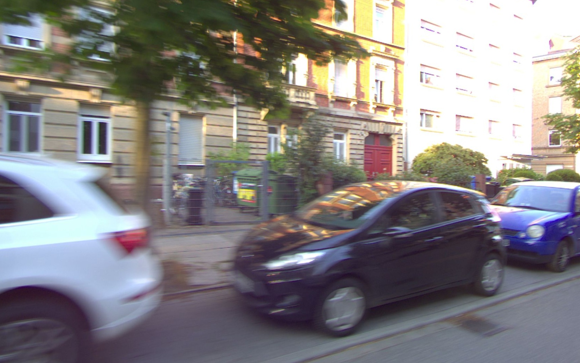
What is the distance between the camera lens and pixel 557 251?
5.90 m

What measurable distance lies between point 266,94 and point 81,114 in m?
13.4

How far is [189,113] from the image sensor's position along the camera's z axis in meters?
14.9

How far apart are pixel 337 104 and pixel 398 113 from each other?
4.83m

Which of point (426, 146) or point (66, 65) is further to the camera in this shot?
point (426, 146)

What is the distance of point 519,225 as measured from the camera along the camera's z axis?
589 cm

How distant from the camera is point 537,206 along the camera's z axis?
744 cm

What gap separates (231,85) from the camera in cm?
560

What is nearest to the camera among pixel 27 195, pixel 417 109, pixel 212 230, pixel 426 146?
pixel 27 195

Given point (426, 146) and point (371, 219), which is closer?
point (371, 219)

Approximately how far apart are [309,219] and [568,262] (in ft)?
18.1

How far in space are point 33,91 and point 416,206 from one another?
1315cm

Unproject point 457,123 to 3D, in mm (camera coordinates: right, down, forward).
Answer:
(11919, -3976, 24444)

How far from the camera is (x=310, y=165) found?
31.8 ft

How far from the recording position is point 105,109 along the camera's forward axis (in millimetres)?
13114

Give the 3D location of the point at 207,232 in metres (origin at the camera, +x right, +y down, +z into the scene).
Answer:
(-1.93, 1.14, 8.06)

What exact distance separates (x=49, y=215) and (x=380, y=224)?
9.66 feet

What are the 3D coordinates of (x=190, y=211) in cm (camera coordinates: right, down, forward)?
(-259, 75, 896)

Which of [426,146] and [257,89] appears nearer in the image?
[257,89]

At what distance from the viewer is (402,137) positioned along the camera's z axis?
21298 millimetres

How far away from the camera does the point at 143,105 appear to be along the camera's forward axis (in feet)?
14.9

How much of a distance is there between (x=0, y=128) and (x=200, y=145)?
6861 mm

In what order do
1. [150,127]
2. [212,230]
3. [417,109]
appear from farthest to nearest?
1. [417,109]
2. [212,230]
3. [150,127]
